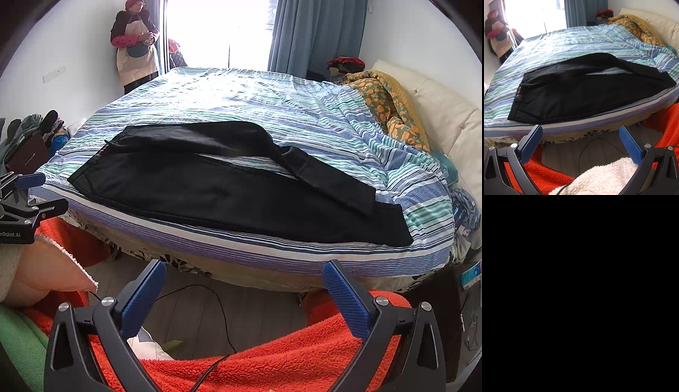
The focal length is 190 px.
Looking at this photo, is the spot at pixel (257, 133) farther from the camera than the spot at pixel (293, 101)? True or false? False.
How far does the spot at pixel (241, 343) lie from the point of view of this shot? About 571 mm.
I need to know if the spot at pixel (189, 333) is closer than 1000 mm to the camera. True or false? True.
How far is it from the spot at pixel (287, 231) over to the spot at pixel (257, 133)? About 290 mm.
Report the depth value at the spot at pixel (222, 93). About 891 mm.
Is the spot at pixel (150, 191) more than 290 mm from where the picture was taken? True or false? True.
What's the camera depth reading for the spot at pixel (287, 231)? About 335 mm.
